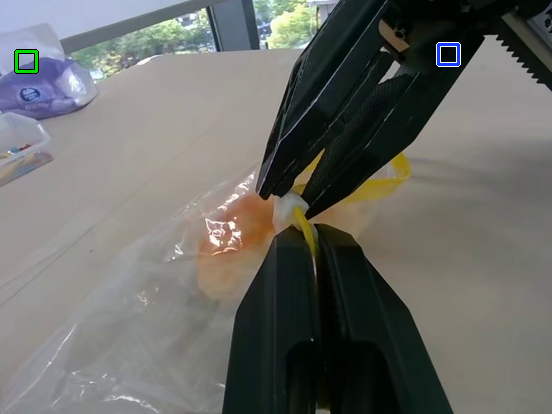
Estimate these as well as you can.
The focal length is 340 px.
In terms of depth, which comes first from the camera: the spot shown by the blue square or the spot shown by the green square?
spot shown by the blue square
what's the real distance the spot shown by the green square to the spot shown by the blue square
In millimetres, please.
564
